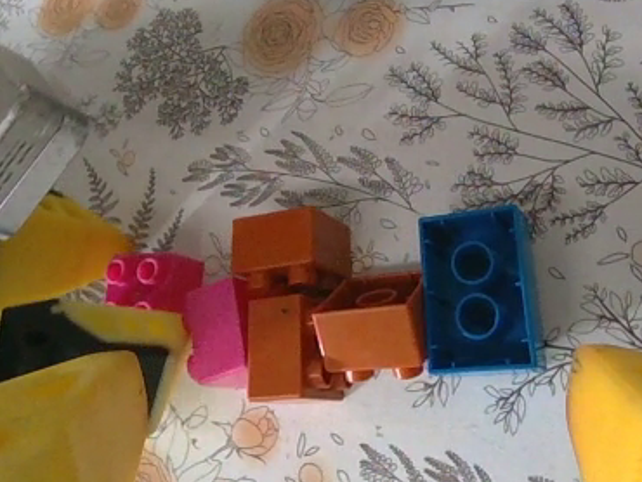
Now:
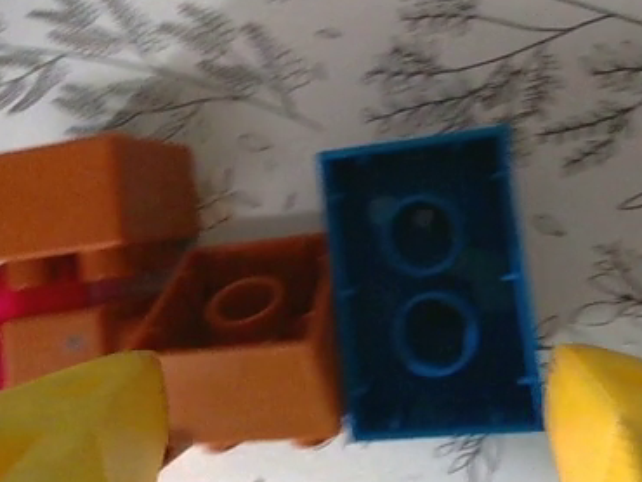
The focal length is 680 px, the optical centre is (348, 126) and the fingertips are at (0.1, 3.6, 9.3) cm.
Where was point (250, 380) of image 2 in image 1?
[375, 327]
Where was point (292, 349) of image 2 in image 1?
[398, 307]
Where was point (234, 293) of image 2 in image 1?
[370, 296]
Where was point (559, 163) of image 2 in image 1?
[563, 237]
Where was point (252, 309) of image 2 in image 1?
[379, 299]
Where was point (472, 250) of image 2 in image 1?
[500, 273]
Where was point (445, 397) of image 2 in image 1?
[482, 352]
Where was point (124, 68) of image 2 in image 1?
[316, 181]
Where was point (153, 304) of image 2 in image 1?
[326, 297]
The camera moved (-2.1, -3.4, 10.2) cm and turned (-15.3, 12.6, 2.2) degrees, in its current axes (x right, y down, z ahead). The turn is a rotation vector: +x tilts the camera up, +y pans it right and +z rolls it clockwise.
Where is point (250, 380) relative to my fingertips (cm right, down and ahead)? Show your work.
In image 1: (375, 327)
Lens distortion: small
Corrected for the turn = (375, 327) rotated by (15.3, -12.6, -2.2) degrees = (229, 142)
Shift in y = 142 - 380 = -238 px
Pixels from centre = 142 - 126 = 16 px
Depth = (focal length · move down - pixels from centre · move ahead) / shift = (680 · (-3.4) - 16 · 10.2) / (-238) = (-2312 - 163.2) / (-238) = -2475.2 / (-238) = 10.4 cm
Right of the camera = (x - centre x) · depth / focal length = (250 - 348) · 10.4 / 680 = -1.5 cm
Down from the camera = (y - centre y) · depth / focal length = (380 - 126) · 10.4 / 680 = 3.9 cm
From the fingertips = (right, down, depth) - fingertips = (-1.5, 3.9, 10.4) - (0.1, 3.6, 9.3) = (-1.6, 0.3, 1.1) cm
Is that point where the fingertips would close? maybe
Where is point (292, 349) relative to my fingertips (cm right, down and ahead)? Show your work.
In image 1: (398, 307)
Lens distortion: small
Corrected for the turn = (398, 307) rotated by (15.3, -12.6, -2.2) degrees = (251, 122)
Shift in y = 122 - 349 = -227 px
Pixels from centre = 122 - 126 = -4 px
Depth = (focal length · move down - pixels from centre · move ahead) / shift = (680 · (-3.4) - (-4) · 10.2) / (-227) = (-2312 - (-40.8)) / (-227) = -2271.2 / (-227) = 10.0 cm
Right of the camera = (x - centre x) · depth / focal length = (292 - 348) · 10.0 / 680 = -0.8 cm
Down from the camera = (y - centre y) · depth / focal length = (349 - 126) · 10.0 / 680 = 3.3 cm
From the fingertips = (right, down, depth) - fingertips = (-0.8, 3.3, 10.0) - (0.1, 3.6, 9.3) = (-0.9, -0.3, 0.7) cm
Is that point where the fingertips would close? maybe
